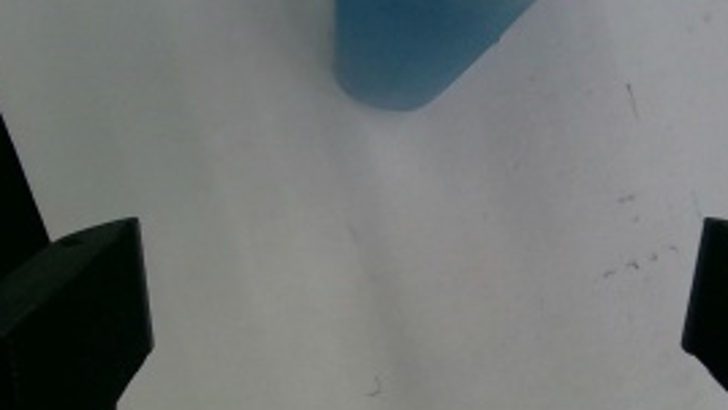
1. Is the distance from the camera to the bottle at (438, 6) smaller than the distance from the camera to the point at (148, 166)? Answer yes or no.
Yes.
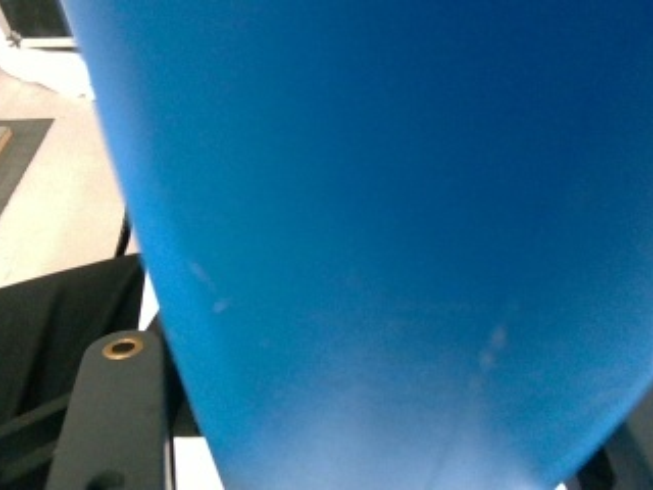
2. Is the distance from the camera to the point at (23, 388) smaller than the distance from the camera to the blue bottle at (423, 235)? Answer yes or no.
No.
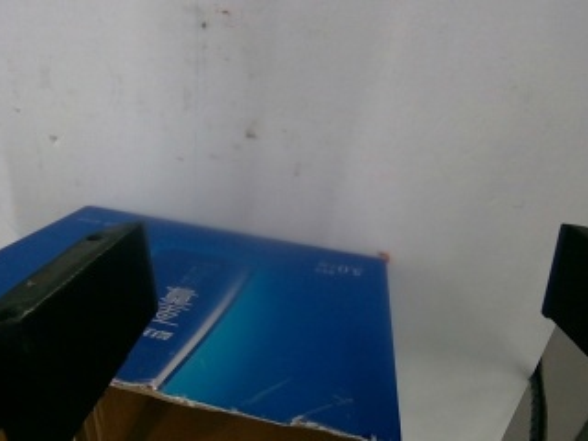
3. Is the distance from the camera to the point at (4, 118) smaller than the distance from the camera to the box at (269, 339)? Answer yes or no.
No.
